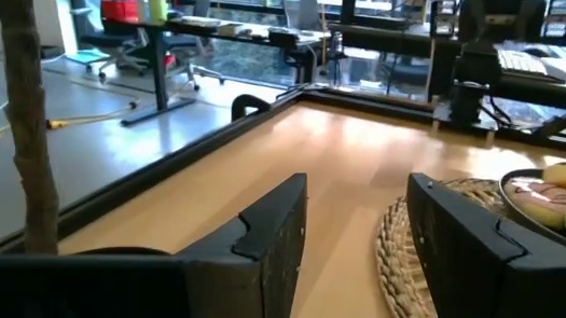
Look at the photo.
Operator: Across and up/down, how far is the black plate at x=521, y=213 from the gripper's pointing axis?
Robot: 202 millimetres right / 166 millimetres down
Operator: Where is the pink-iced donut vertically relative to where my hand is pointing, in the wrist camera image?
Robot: 157 millimetres down
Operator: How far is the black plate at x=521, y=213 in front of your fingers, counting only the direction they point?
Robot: 233 millimetres
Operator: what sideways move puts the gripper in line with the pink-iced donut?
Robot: 230 millimetres right
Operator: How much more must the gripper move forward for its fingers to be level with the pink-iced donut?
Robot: 249 millimetres
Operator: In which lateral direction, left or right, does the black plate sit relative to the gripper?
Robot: right
